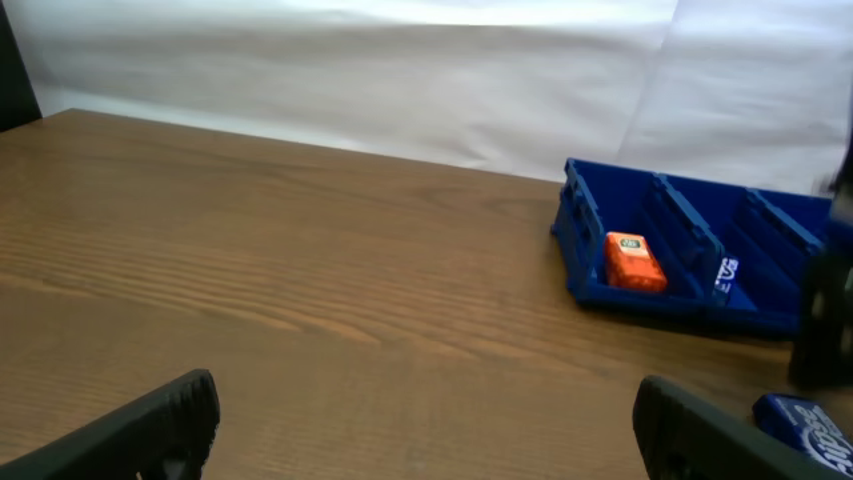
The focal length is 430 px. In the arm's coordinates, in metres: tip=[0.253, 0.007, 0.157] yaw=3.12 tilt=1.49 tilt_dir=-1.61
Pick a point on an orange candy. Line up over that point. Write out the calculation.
Orange candy: at (633, 262)
Spot straight below the gripper: below the picture
Offset right in the picture ≈ 0.189 m
Offset up in the picture ≈ 0.257 m
Picture right, in the arm's axes = (cos(yaw), sin(yaw)) = (cos(3.12), sin(3.12)) = (-1.000, 0.022)
Picture up, in the arm's axes = (-sin(yaw), cos(yaw)) = (-0.022, -1.000)
Move = offset right · picture right + offset up · picture up = 0.189 · (-1.000, 0.022) + 0.257 · (-0.022, -1.000) = (-0.195, -0.253) m
Target = tip + move = (0.253, 0.007) + (-0.195, -0.253) = (0.058, -0.246) m
Distance to move = √((-0.195)² + (-0.253)²) = 0.319 m
Lined up to begin with (within 0.02 m)? 0.319 ≥ 0.02, so no
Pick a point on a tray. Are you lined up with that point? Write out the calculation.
Tray: at (693, 247)
Spot straight below the gripper: below the picture
Offset right in the picture ≈ 0.234 m
Offset up in the picture ≈ 0.259 m
Picture right, in the arm's axes = (cos(yaw), sin(yaw)) = (cos(3.12), sin(3.12)) = (-1.000, 0.022)
Picture up, in the arm's axes = (-sin(yaw), cos(yaw)) = (-0.022, -1.000)
Move = offset right · picture right + offset up · picture up = 0.234 · (-1.000, 0.022) + 0.259 · (-0.022, -1.000) = (-0.240, -0.254) m
Target = tip + move = (0.253, 0.007) + (-0.240, -0.254) = (0.013, -0.247) m
Distance to move = √((-0.240)² + (-0.254)²) = 0.349 m
Lined up (within 0.02 m)? 0.349 ≥ 0.02, so no
